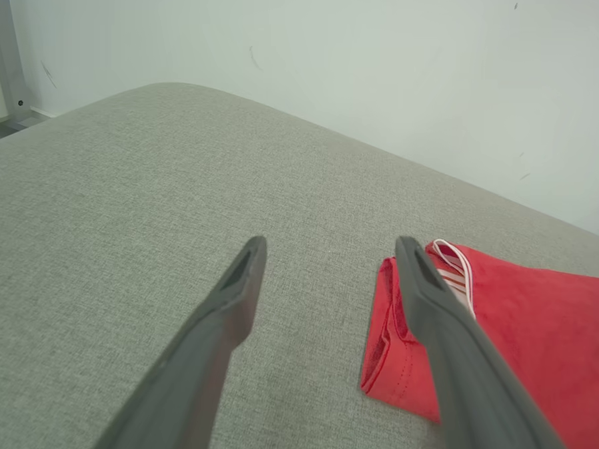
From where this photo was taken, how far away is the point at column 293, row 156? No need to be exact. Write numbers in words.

Thirty-four centimetres.

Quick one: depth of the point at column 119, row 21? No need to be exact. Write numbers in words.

Sixty centimetres.

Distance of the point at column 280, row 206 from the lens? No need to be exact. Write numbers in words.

Twenty-seven centimetres.

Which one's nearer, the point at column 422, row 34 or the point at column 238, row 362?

The point at column 238, row 362.

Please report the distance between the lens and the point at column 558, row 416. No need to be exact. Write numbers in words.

Seventeen centimetres.

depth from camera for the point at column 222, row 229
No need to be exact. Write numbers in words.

Twenty-four centimetres.

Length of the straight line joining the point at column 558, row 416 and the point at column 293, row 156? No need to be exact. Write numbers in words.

Twenty-nine centimetres.

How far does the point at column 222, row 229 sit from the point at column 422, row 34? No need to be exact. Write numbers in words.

Forty-eight centimetres.

